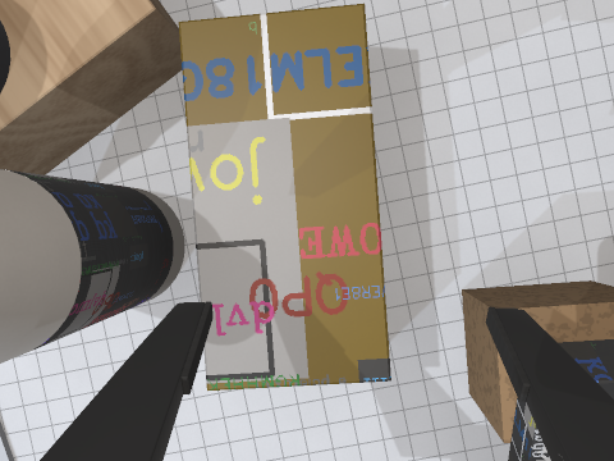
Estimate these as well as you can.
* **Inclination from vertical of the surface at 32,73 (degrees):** 90 degrees
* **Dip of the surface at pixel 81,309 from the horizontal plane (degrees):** 90 degrees
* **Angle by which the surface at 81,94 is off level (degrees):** 90 degrees
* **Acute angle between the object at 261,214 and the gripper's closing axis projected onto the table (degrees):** 85 degrees
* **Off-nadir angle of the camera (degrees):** 4 degrees
